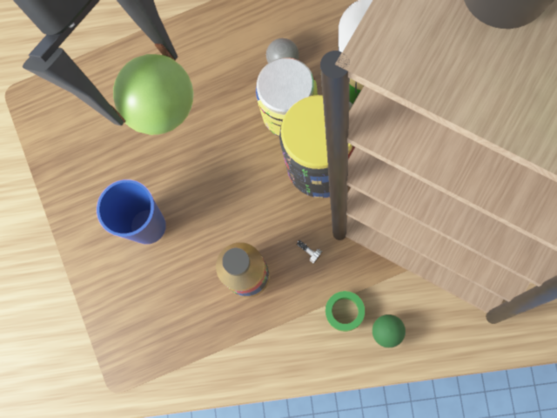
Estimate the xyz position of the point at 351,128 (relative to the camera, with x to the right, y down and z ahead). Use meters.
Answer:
(0.055, -0.061, 0.600)

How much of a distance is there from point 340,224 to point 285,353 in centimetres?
18.7

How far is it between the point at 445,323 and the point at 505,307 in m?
0.130

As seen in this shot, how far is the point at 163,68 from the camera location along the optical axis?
2.133 feet

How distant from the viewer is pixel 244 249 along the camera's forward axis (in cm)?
90.2

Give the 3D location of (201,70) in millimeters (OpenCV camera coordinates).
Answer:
(-103, -185, 1057)

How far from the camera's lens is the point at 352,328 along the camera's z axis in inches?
37.35

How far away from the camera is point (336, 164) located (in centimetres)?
65.2

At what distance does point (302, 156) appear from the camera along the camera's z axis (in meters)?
0.870

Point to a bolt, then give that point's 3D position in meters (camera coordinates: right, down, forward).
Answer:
(310, 252), at (0.039, 0.053, 0.979)

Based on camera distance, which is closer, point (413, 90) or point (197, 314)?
point (413, 90)

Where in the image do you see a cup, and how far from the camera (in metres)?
(130,212), 1.000 metres

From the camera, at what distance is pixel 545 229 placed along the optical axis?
57.2 cm

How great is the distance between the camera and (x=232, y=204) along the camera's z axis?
39.90 inches

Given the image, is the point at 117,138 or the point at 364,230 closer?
the point at 364,230

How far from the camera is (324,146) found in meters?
0.870

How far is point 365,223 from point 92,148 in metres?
0.402

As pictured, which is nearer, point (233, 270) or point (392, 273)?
point (233, 270)

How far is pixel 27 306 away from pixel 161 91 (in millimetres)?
479
